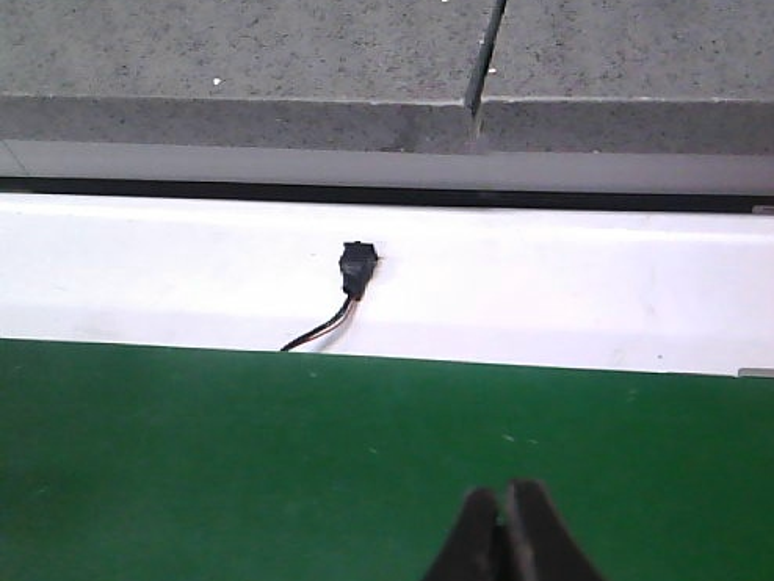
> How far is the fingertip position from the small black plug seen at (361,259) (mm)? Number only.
408
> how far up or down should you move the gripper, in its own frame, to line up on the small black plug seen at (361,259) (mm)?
59 down
